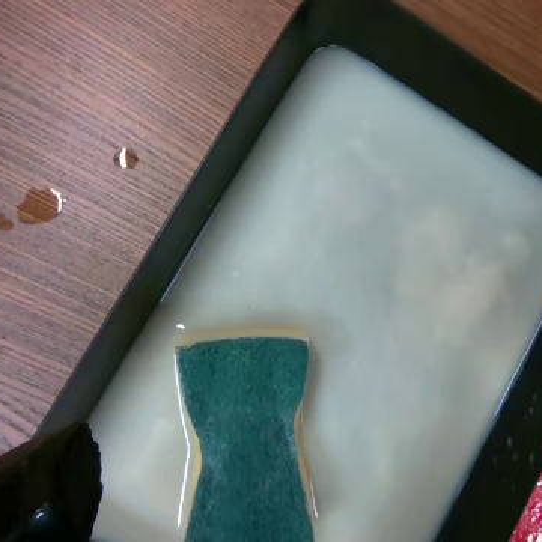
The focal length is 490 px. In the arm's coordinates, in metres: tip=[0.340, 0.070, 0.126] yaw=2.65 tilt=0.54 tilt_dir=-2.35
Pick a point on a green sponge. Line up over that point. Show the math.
Green sponge: at (243, 371)
Where the gripper would land: (295, 370)
Error right in the picture ~ -0.021 m
Error up in the picture ~ 0.000 m
Picture right, in the arm's axes = (cos(yaw), sin(yaw)) = (cos(2.65), sin(2.65)) = (-0.882, 0.472)
Picture up, in the arm's axes = (-sin(yaw), cos(yaw)) = (-0.472, -0.882)
Move = error right * picture right + error up * picture up = -0.021 * (-0.882, 0.472) + 0.000 * (-0.472, -0.882) = (0.019, -0.010) m
Target = tip + move = (0.340, 0.070) + (0.019, -0.010) = (0.359, 0.060) m
Length of the move = sqrt(0.019**2 + (-0.010)**2) = 0.021 m
Already lined up (within 0.02 m)? 0.021 >= 0.02, so no
